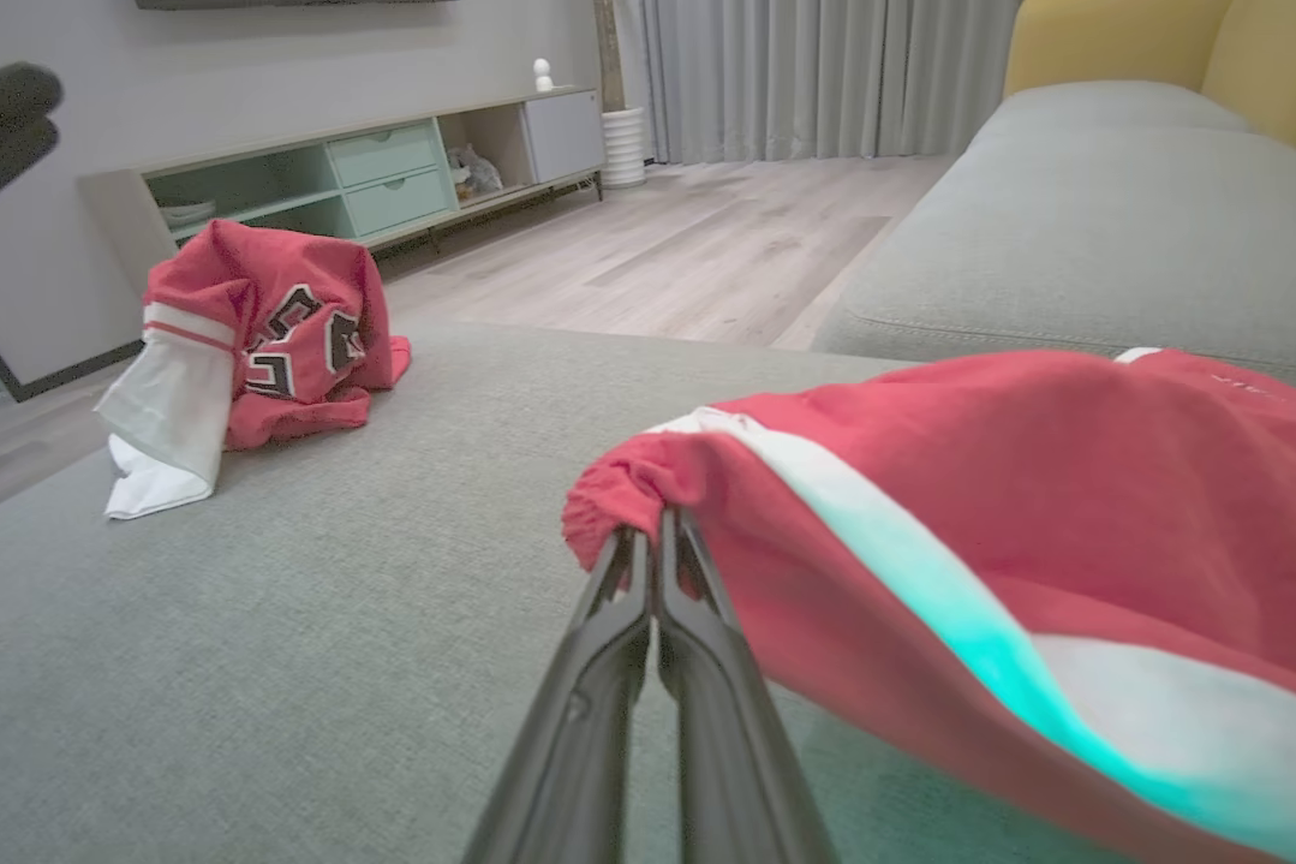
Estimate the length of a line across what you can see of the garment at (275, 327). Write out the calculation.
True size ≈ 16.9 cm
Edges: (98, 410), (380, 280)
Apparent size = √((380 − 98)² + (410 − 280)²) = 311 px
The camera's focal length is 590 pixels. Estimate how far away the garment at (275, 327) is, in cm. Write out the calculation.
Depth = focal length × true size ÷ apparent size = 590 × 16.9 ÷ 311 = 32.1 cm
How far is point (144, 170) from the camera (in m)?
1.520
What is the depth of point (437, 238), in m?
2.643
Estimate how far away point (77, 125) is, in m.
1.556
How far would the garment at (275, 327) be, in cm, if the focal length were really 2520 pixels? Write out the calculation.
Depth = focal length × true size ÷ apparent size = 2520 × 16.9 ÷ 311 = 136.9 cm
